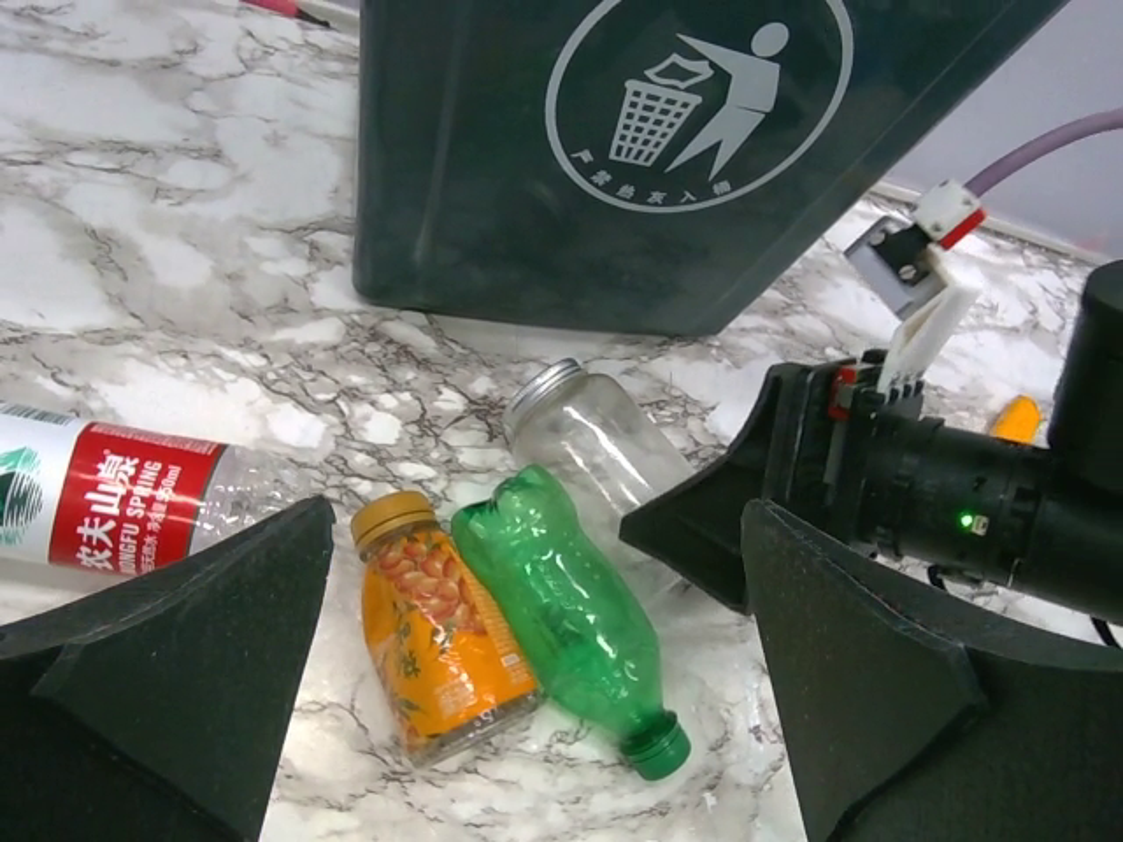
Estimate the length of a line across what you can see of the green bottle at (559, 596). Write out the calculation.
Real span ≈ 15.5 cm
Edges: (493, 495), (672, 770)
Span in pixels = √((672 - 493)² + (770 - 495)²) = 328 px
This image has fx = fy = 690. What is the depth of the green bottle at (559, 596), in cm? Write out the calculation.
Distance from the camera = focal length · real span / span in pixels = 690 · 15.5 / 328 = 32.6 cm
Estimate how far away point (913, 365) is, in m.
0.281
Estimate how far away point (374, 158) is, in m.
0.313
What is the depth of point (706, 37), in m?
0.264
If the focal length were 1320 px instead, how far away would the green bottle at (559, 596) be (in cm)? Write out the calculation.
Distance from the camera = focal length · real span / span in pixels = 1320 · 15.5 / 328 = 62.4 cm
